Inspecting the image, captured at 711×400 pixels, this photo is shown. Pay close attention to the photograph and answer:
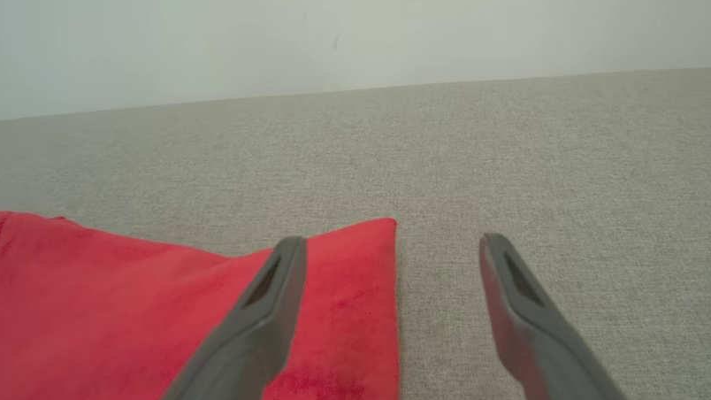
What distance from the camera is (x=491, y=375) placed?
17.5 cm

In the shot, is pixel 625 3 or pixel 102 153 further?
pixel 625 3

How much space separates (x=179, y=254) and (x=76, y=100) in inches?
23.15

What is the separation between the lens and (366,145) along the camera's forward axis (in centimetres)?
33.4

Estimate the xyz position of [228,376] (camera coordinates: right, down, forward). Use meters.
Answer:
(-0.021, 0.030, 0.073)

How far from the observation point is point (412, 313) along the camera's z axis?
206 millimetres

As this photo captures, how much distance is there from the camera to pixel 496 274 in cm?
9.1

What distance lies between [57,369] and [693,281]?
0.300 metres

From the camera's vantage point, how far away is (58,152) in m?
0.413

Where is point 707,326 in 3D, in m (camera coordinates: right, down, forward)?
(0.161, 0.057, 0.172)

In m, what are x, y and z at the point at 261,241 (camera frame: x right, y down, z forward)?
(-0.055, 0.025, 0.263)

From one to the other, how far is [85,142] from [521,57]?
0.496m

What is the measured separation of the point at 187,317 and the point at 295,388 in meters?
0.067

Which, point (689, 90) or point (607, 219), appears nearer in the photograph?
point (607, 219)

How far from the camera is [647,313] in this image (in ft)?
0.598

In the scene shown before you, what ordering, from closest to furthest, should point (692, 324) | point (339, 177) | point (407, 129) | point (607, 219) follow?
1. point (692, 324)
2. point (607, 219)
3. point (339, 177)
4. point (407, 129)

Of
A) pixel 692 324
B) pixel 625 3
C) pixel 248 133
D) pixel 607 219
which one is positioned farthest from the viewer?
pixel 625 3

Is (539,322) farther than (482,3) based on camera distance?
No

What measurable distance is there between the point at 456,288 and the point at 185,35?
1.825ft

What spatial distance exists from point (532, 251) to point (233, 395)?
0.189m

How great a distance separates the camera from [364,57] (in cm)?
59.4

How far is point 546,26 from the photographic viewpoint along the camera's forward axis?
0.530 meters

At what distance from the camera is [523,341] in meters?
0.075
